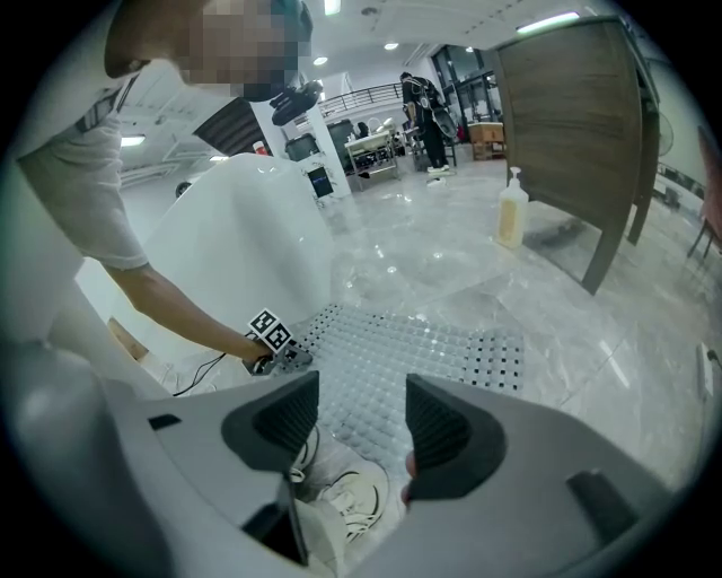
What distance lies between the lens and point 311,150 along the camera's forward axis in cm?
247.1

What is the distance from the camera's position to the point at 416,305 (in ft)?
1.70

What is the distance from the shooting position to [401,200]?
148.9 cm

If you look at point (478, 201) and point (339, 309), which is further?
point (478, 201)

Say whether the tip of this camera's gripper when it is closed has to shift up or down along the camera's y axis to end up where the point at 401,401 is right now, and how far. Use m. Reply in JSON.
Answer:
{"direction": "down", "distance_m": 0.189}

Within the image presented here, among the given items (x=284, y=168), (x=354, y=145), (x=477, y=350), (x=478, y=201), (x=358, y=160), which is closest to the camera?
(x=477, y=350)

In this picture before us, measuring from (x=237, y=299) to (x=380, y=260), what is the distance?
2.020 ft

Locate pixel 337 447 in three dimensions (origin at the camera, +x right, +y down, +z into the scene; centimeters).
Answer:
(-5.8, 33.9, 28.8)

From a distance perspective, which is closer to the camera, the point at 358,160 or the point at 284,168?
the point at 284,168

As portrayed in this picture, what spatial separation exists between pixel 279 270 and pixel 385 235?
671 millimetres

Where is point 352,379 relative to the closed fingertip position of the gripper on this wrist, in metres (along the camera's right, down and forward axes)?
(-0.024, 0.174, 0.297)

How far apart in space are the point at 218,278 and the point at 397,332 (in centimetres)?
59.4

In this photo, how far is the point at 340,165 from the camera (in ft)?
8.21

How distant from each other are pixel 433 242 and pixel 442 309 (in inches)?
16.40

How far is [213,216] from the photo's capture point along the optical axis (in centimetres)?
34.7

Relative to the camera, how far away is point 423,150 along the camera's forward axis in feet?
8.07

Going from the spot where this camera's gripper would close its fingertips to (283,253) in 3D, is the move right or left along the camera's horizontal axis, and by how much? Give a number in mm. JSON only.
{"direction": "left", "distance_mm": 244}

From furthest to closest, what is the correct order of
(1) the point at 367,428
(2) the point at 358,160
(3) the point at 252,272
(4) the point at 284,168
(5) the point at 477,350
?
(2) the point at 358,160, (4) the point at 284,168, (3) the point at 252,272, (5) the point at 477,350, (1) the point at 367,428

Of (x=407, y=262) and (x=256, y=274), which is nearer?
(x=256, y=274)

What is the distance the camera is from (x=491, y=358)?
30.5 cm

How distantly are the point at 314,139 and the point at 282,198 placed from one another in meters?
3.16

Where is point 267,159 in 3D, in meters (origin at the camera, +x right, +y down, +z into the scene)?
(-0.336, -0.457, 0.457)

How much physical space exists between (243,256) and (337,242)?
30.01 inches

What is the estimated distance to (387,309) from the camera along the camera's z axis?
54.3 centimetres

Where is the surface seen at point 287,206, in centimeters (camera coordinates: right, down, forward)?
(-27.6, -30.3, 53.8)

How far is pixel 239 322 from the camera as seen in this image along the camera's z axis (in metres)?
0.60

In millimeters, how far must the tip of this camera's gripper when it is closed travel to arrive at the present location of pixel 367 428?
314
